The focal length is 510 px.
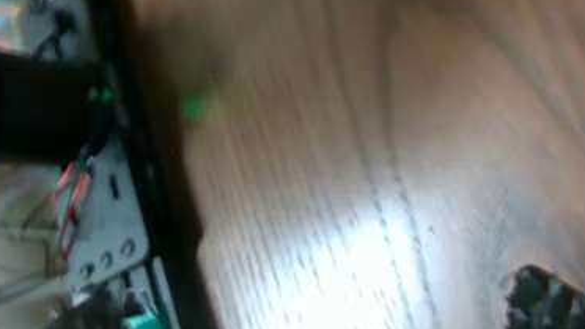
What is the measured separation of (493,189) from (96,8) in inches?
10.22

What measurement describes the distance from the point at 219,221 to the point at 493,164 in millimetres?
148

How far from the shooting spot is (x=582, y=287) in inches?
7.34

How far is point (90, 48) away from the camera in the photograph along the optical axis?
1.010 feet

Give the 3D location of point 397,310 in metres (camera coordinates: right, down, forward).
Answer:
(0.046, 0.064, 0.225)

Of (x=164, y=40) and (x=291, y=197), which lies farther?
(x=164, y=40)

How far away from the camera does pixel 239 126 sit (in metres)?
0.278

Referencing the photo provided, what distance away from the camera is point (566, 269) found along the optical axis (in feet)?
0.621

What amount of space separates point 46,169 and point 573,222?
26.9 cm

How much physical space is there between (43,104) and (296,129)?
13.5cm

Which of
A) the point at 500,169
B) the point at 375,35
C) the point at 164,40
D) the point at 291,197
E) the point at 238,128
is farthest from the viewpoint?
the point at 164,40

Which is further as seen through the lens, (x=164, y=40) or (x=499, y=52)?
(x=164, y=40)

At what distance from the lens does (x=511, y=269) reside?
7.86 inches

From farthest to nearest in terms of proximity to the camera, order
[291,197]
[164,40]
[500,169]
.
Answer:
[164,40]
[291,197]
[500,169]

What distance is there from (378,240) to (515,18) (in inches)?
4.35

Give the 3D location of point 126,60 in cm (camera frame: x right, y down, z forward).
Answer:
(-10.4, -6.5, 31.9)

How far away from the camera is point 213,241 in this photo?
0.937 ft

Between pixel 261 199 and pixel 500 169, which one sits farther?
pixel 261 199

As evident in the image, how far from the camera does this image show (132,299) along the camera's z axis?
0.286m

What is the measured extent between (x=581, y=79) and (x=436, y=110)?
0.185 feet

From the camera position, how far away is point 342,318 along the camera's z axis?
240mm

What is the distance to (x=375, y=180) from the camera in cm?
23.3

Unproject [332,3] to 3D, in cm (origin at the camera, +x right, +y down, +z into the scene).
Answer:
(2.0, -8.0, 24.9)
